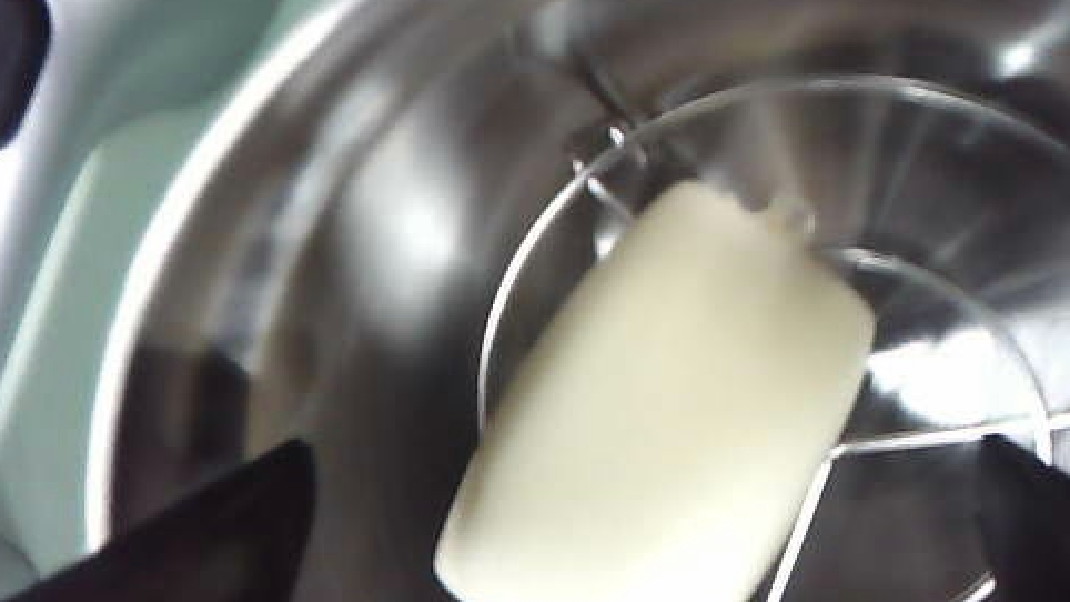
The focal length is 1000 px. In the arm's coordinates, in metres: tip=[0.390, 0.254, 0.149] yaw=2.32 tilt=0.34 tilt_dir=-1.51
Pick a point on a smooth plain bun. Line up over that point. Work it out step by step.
Smooth plain bun: at (658, 434)
Spot straight below the gripper: (651, 470)
Offset right in the picture ≈ 0.003 m
Offset up in the picture ≈ 0.008 m
Picture right, in the arm's axes = (cos(yaw), sin(yaw)) = (cos(2.32), sin(2.32)) = (-0.681, 0.732)
Picture up, in the arm's axes = (-sin(yaw), cos(yaw)) = (-0.732, -0.681)
Move = offset right × picture right + offset up × picture up = 0.003 × (-0.681, 0.732) + 0.008 × (-0.732, -0.681) = (-0.008, -0.003) m
Goal = tip + move = (0.390, 0.254) + (-0.008, -0.003) = (0.382, 0.251) m
Length of the move = √((-0.008)² + (-0.003)²) = 0.009 m
Already lined up (within 0.02 m)? 0.009 < 0.02, so yes
